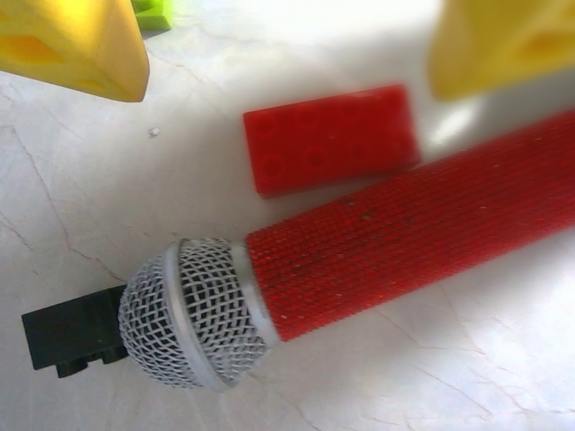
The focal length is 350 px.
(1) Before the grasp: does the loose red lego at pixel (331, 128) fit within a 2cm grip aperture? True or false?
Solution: false
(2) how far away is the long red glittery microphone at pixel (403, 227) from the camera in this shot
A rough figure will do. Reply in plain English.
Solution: It's roughly 11cm from the lens.
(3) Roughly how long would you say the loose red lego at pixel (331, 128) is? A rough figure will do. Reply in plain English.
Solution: Around 6cm long.
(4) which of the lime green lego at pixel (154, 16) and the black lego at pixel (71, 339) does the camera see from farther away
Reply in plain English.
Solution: The lime green lego is deeper.
